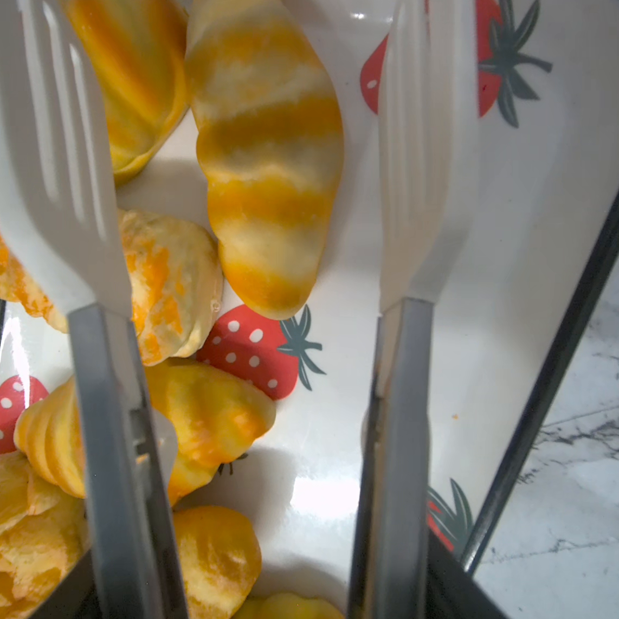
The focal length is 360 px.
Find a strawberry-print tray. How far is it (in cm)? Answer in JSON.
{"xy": [578, 103], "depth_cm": 12.5}
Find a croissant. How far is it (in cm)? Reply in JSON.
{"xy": [267, 114], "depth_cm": 12.9}
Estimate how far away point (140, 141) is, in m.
0.165
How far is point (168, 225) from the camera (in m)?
0.149
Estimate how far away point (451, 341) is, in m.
0.149
